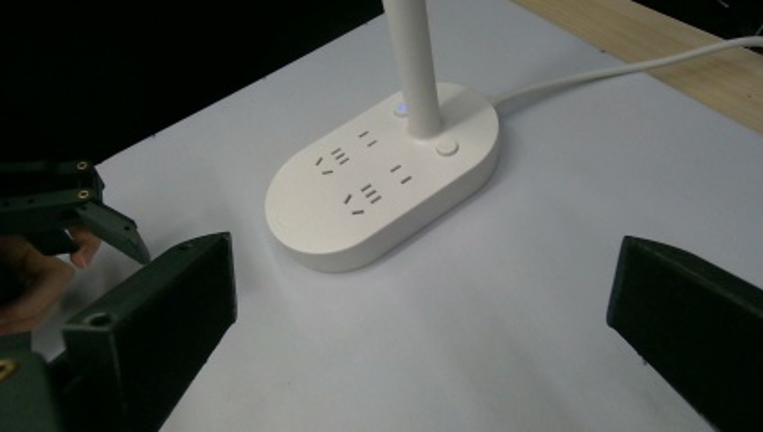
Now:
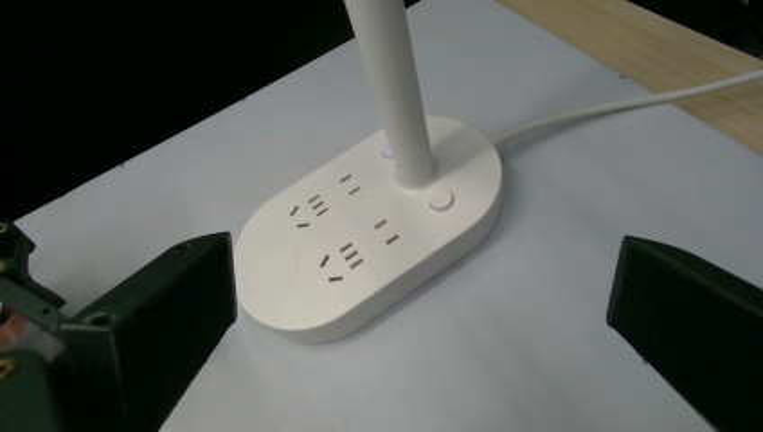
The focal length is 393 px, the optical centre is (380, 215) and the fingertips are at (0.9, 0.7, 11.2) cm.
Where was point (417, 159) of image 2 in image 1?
[429, 113]
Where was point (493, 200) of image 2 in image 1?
[492, 146]
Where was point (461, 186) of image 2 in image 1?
[464, 136]
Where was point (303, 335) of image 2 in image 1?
[329, 259]
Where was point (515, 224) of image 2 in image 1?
[511, 173]
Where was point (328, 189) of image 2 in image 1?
[348, 143]
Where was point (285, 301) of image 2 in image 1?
[313, 231]
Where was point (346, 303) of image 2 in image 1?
[367, 230]
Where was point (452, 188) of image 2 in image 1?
[457, 137]
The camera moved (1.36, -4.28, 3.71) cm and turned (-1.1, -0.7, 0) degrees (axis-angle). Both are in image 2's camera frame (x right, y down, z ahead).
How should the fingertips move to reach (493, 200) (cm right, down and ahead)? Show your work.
Match in image 1: (492, 146)
Lens distortion: small
Without the rotation = (492, 146) rotated by (1.1, 0.7, 0) degrees = (498, 138)
Disparity in y = 138 - 200 = -62 px
Pixels from centre = 138 - 215 = -77 px
Depth = (focal length × move down - pixels from centre × move ahead) / disparity = (393 × (-4.28) - (-77) × 3.71) / (-62) = (-1682.04 - (-285.67)) / (-62) = -1396.37 / (-62) = 22.5 cm
Right of the camera = (x - centre x) × depth / focal length = (493 - 380) × 22.5 / 393 = 6.5 cm
Down from the camera = (y - centre y) × depth / focal length = (200 - 215) × 22.5 / 393 = -0.9 cm
Offset = (right, down, depth) - fingertips = (6.5, -0.9, 22.5) - (0.9, 0.7, 11.2) = (5.6, -1.6, 11.3) cm
Between the fingers? no
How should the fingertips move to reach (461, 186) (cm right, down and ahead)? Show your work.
Match in image 1: (464, 136)
Lens distortion: small
Without the rotation = (464, 136) rotated by (1.1, 0.7, 0) degrees = (469, 128)
Disparity in y = 128 - 186 = -58 px
Pixels from centre = 128 - 215 = -87 px
Depth = (focal length × move down - pixels from centre × move ahead) / disparity = (393 × (-4.28) - (-87) × 3.71) / (-58) = (-1682.04 - (-322.77)) / (-58) = -1359.27 / (-58) = 23.4 cm
Right of the camera = (x - centre x) × depth / focal length = (461 - 380) × 23.4 / 393 = 4.8 cm
Down from the camera = (y - centre y) × depth / focal length = (186 - 215) × 23.4 / 393 = -1.7 cm
Offset = (right, down, depth) - fingertips = (4.8, -1.7, 23.4) - (0.9, 0.7, 11.2) = (3.9, -2.4, 12.2) cm
Between the fingers? no
